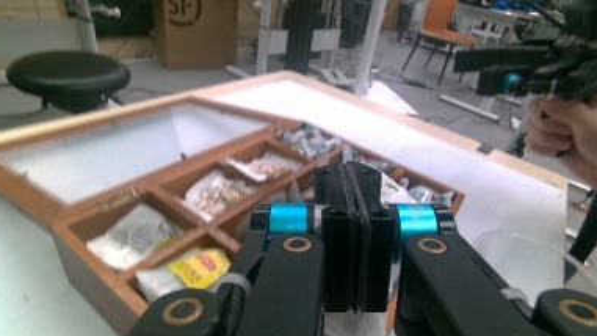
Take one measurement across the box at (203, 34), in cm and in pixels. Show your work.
True span ≈ 55.1 cm
Edge pixels: (155, 34), (237, 34)
Span in the image = 237 - 155 = 82 px
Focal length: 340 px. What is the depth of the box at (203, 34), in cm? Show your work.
Depth = focal length * true span / span in the image = 340 * 55.1 / 82 = 228.5 cm
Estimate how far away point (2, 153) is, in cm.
31.0
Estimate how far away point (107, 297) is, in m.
0.189
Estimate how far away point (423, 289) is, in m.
0.065
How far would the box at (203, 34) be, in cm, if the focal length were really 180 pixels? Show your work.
Depth = focal length * true span / span in the image = 180 * 55.1 / 82 = 121.0 cm
